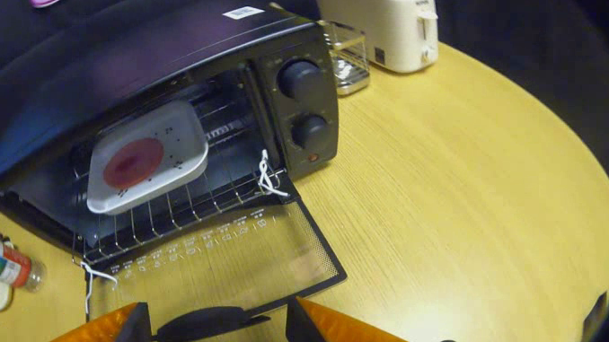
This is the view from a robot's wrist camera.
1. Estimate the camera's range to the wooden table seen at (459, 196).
About 30cm.
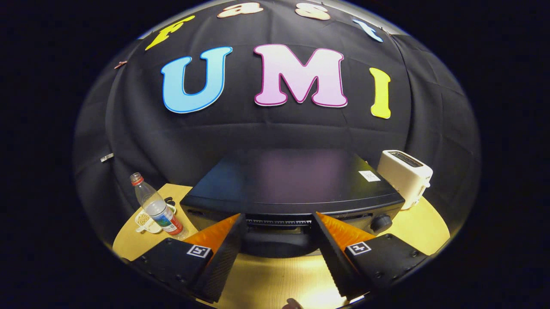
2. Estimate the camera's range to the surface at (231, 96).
About 42cm.
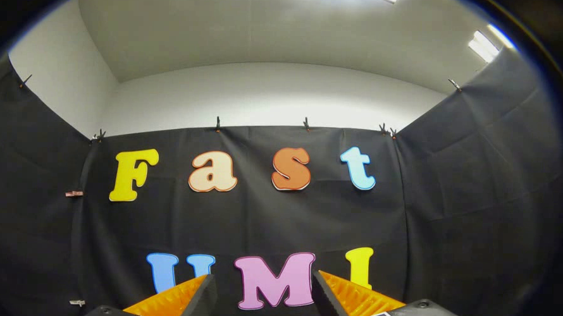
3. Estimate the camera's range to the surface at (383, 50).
About 167cm.
